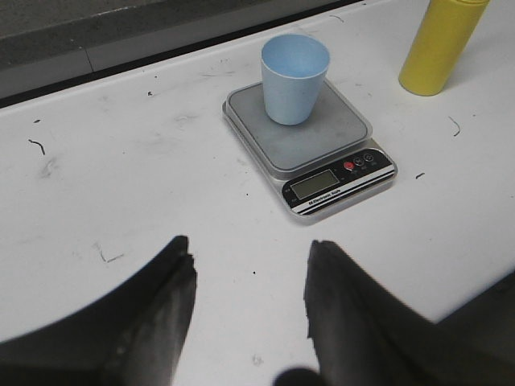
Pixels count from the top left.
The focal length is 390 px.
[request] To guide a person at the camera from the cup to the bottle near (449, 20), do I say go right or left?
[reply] right
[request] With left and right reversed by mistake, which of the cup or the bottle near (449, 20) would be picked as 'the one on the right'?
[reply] the cup
